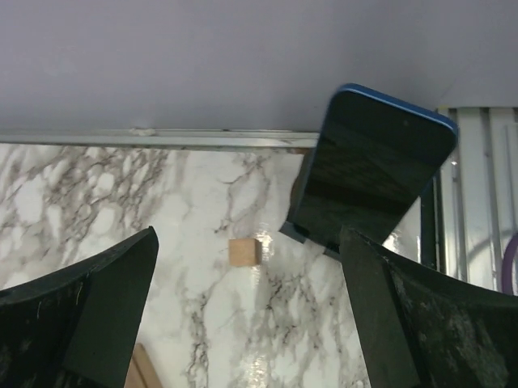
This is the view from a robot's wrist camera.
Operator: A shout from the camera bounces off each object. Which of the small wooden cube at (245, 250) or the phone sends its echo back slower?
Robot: the small wooden cube
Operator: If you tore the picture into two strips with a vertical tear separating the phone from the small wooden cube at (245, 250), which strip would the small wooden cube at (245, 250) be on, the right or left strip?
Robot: left
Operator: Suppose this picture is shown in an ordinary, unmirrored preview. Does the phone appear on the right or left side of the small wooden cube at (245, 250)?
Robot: right
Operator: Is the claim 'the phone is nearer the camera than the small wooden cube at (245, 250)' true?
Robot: yes
